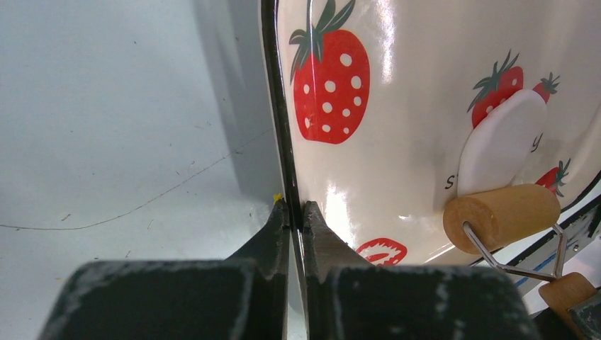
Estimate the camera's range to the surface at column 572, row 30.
19.7 cm.
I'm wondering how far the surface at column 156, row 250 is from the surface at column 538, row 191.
~25.7 cm
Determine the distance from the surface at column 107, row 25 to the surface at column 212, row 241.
roughly 9.8 cm
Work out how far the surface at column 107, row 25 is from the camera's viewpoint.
It's 9.0 cm away.
